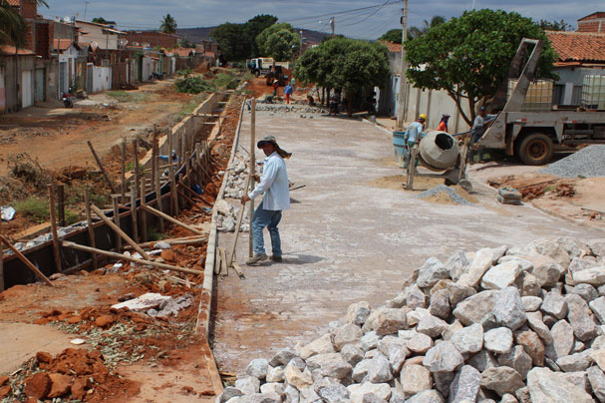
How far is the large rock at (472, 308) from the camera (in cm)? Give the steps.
Edges: (453, 315), (498, 291)
Real span ≈ 33.2 cm
Span in pixels = √((498 - 453)² + (315 - 291)²) = 51 px
Focal length ≈ 740 px
Distance from the camera = focal length · real span / span in pixels = 740 · 33.2 / 51 = 481.7 cm
